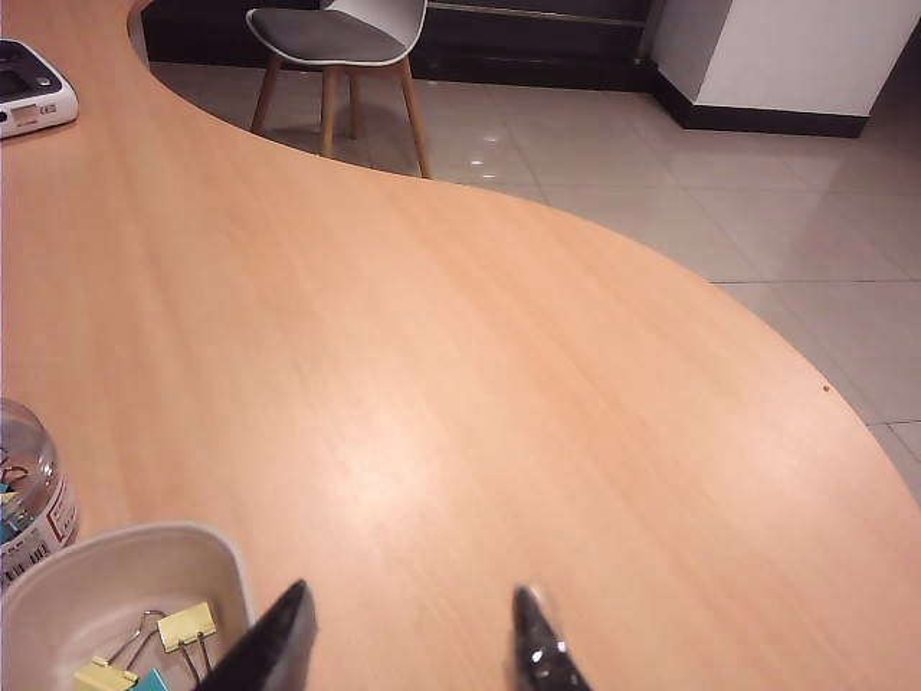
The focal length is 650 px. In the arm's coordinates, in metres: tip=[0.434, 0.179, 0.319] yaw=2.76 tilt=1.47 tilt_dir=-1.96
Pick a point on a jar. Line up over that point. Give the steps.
Jar: at (39, 517)
Going straight down, the gripper lands: below the image
Offset right in the image ≈ -0.199 m
Offset up in the image ≈ 0.160 m
Image right, in the arm's axes = (cos(yaw), sin(yaw)) = (cos(2.76), sin(2.76)) = (-0.928, 0.372)
Image up, in the arm's axes = (-sin(yaw), cos(yaw)) = (-0.372, -0.928)
Move = offset right × image right + offset up × image up = -0.199 × (-0.928, 0.372) + 0.160 × (-0.372, -0.928) = (0.125, -0.223) m
New position = tip + move = (0.434, 0.179) + (0.125, -0.223) = (0.559, -0.044) m
Distance to move = √(0.125² + (-0.223)²) = 0.256 m
Lined up already (within 0.02 m)? 0.256 ≥ 0.02, so no
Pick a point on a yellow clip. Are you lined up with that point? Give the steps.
Yellow clip: at (190, 625)
Going straight down, the gripper lands: below the image
Offset right in the image ≈ -0.113 m
Offset up in the image ≈ 0.127 m
Image right, in the arm's axes = (cos(yaw), sin(yaw)) = (cos(2.76), sin(2.76)) = (-0.928, 0.372)
Image up, in the arm's axes = (-sin(yaw), cos(yaw)) = (-0.372, -0.928)
Move = offset right × image right + offset up × image up = -0.113 × (-0.928, 0.372) + 0.127 × (-0.372, -0.928) = (0.058, -0.160) m
New position = tip + move = (0.434, 0.179) + (0.058, -0.160) = (0.492, 0.019) m
Distance to move = √(0.058² + (-0.160)²) = 0.170 m
Lined up (within 0.02 m)? 0.170 ≥ 0.02, so no
